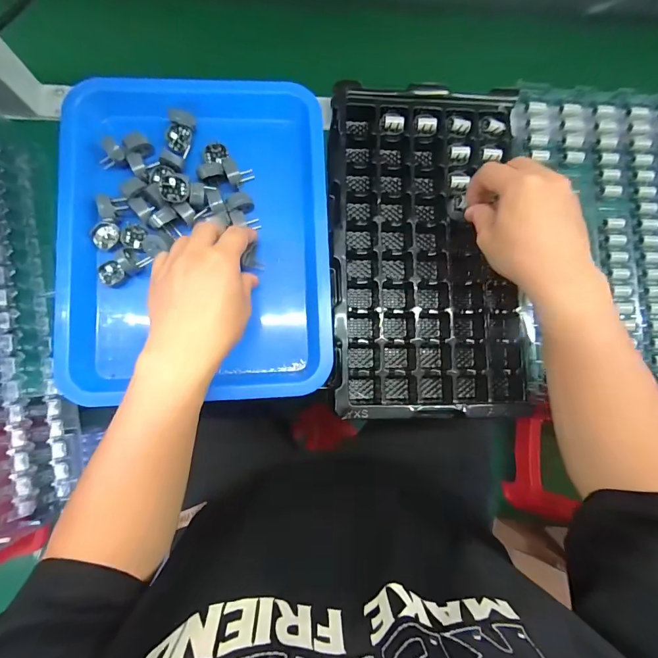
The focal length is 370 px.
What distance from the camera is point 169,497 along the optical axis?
31.8cm

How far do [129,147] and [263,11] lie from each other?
989 mm

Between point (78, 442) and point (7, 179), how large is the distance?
0.266 meters

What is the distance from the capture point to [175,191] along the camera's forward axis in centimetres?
37.3

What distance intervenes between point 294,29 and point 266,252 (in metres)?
1.050

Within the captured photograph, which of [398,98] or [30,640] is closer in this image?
[30,640]

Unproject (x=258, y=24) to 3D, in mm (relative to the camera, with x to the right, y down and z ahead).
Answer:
(-207, -889, 1092)

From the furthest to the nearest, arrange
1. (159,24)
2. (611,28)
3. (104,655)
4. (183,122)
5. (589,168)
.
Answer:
1. (611,28)
2. (159,24)
3. (589,168)
4. (183,122)
5. (104,655)

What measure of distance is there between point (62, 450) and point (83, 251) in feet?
0.652

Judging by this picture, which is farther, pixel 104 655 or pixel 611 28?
pixel 611 28

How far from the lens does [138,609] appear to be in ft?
0.877

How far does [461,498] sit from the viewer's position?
18.60 inches

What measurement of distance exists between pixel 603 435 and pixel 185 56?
1.344 meters

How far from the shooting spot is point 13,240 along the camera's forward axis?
0.362 meters

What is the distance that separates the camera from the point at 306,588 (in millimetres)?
287

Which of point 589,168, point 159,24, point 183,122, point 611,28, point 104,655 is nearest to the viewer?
point 104,655

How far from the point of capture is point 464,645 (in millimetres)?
234

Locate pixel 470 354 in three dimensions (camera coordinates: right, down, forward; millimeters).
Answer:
(159, 28, 420)

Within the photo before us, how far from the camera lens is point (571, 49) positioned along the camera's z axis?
1691 mm

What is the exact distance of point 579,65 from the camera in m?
1.697

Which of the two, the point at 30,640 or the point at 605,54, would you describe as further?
the point at 605,54

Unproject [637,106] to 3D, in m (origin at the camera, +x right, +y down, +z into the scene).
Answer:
(0.372, -0.268, 0.450)

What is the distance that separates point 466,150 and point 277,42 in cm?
103.7
